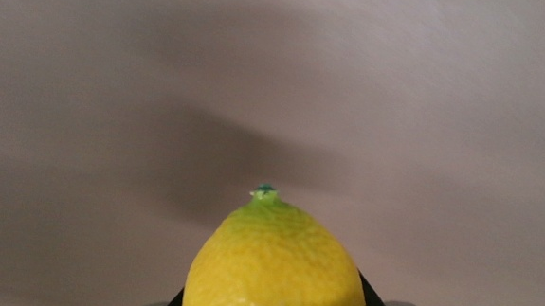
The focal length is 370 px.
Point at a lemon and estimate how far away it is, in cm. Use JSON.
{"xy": [275, 297], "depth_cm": 9.4}
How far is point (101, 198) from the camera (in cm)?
25.6
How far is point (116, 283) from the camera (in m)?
0.279
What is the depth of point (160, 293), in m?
0.281
